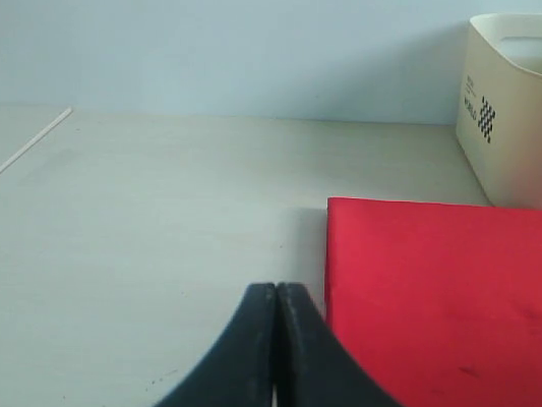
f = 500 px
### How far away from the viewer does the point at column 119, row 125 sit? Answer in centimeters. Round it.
66 cm

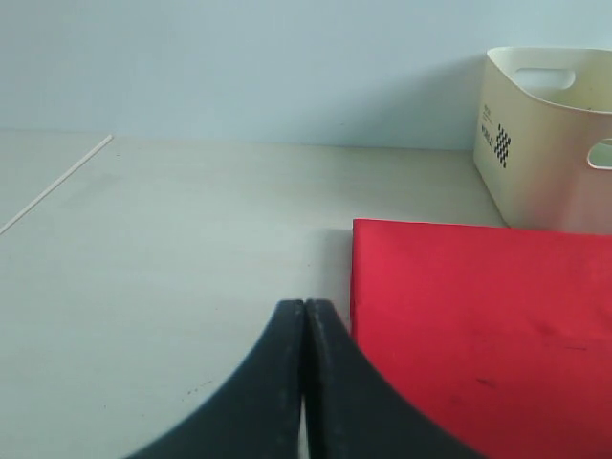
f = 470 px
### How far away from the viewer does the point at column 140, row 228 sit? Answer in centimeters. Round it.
50 cm

